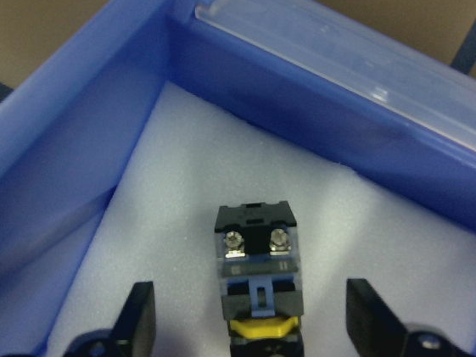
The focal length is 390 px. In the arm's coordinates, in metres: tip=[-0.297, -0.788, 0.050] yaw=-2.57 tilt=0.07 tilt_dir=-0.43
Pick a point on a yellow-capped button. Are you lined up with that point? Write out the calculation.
Yellow-capped button: at (271, 327)
Going straight down, the gripper lands at: (248, 295)
Offset right in the picture: about 0.007 m
Offset up in the picture: about -0.002 m
Picture right, in the arm's axes = (cos(yaw), sin(yaw)) = (cos(-2.57), sin(-2.57)) = (-0.841, -0.541)
Picture up, in the arm's axes = (-sin(yaw), cos(yaw)) = (0.541, -0.841)
Move = offset right * picture right + offset up * picture up = 0.007 * (-0.841, -0.541) + (-0.002) * (0.541, -0.841) = (-0.007, -0.002) m
New position = tip + move = (-0.297, -0.788) + (-0.007, -0.002) = (-0.304, -0.790) m
Distance to move = sqrt((-0.007)^2 + (-0.002)^2) = 0.007 m
Lined up (within 0.02 m)? 0.007 < 0.02, so yes
